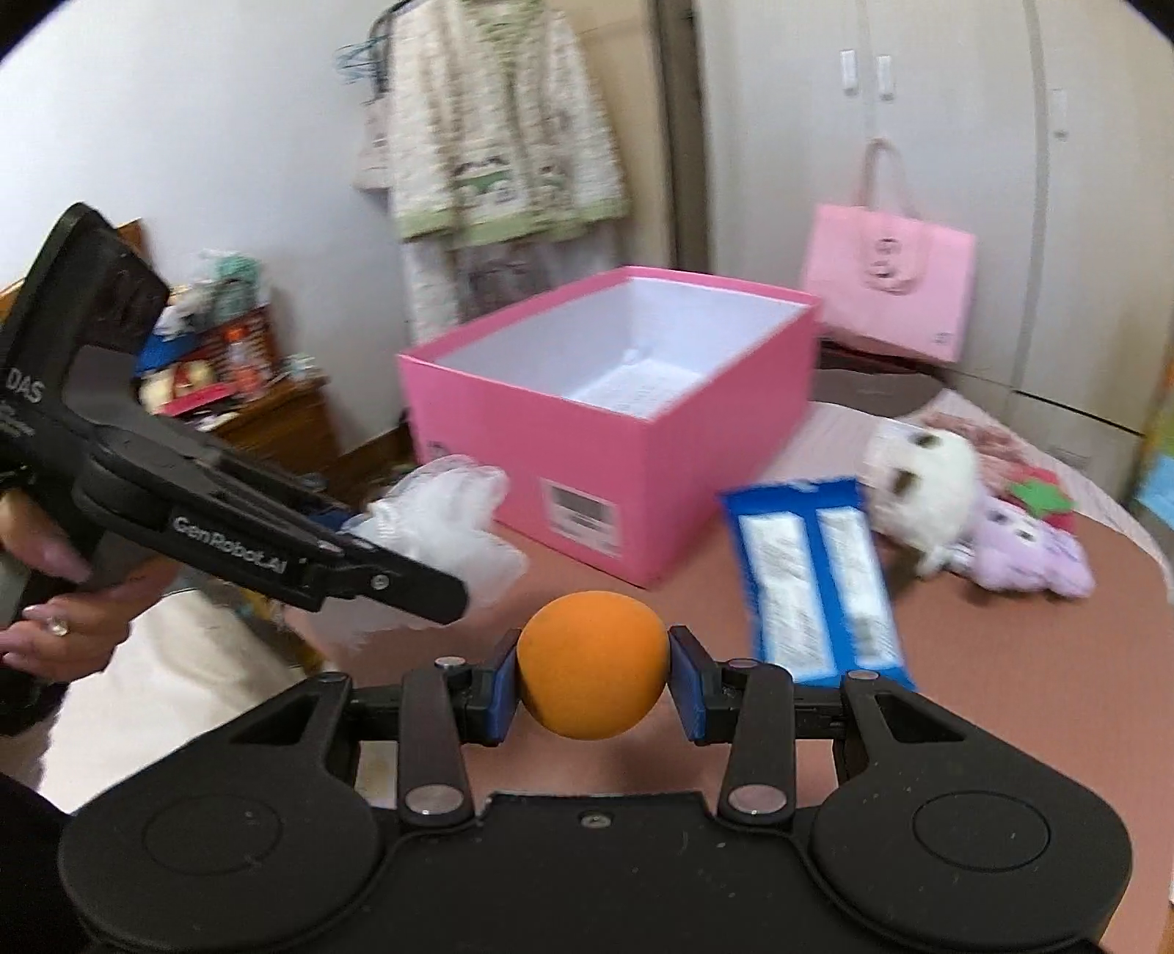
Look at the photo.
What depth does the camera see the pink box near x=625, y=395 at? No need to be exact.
51 cm
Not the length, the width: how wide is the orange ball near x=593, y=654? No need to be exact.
3 cm
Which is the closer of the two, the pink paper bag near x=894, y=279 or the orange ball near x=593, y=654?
the orange ball
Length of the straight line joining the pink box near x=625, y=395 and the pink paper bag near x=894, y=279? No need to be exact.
67 cm
